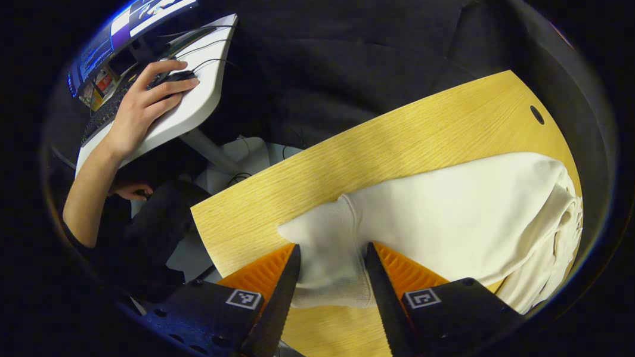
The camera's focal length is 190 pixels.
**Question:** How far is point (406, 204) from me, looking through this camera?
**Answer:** 0.15 meters

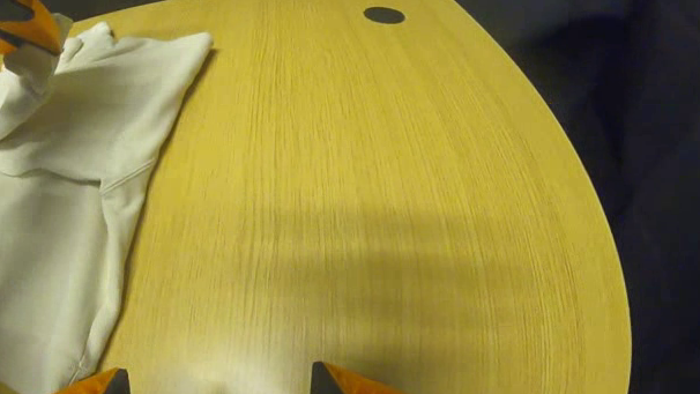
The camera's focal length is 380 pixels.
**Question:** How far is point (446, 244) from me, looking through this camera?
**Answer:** 0.25 meters

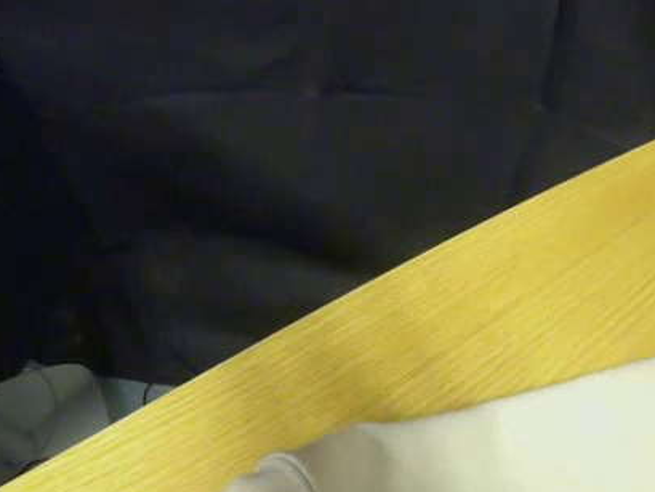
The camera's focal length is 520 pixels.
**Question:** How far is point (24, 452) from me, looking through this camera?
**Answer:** 0.86 meters

